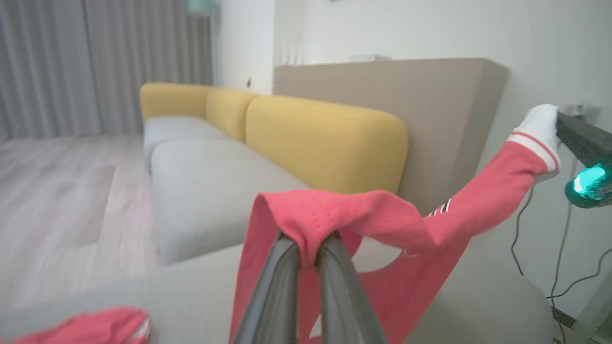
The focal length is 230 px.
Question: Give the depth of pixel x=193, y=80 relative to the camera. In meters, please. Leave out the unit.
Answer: 3.304

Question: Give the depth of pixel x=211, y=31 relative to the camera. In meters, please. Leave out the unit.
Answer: 3.171

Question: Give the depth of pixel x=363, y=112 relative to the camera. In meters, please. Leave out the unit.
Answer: 0.938

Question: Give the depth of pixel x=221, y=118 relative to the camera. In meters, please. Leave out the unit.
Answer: 2.111

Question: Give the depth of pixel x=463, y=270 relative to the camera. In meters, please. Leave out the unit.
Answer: 0.550

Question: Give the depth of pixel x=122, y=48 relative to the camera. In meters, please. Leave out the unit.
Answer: 2.739

